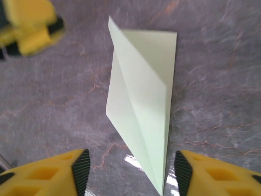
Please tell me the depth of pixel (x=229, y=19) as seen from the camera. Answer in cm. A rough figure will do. 16 cm from the camera.
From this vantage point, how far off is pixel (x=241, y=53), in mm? Depth: 153 mm.
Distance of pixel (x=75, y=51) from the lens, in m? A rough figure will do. It's 0.28 m away.
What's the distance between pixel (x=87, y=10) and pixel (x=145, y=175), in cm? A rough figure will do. Roughly 27 cm.
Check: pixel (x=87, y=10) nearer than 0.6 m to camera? Yes.
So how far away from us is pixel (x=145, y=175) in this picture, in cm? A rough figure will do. It's about 20 cm away.
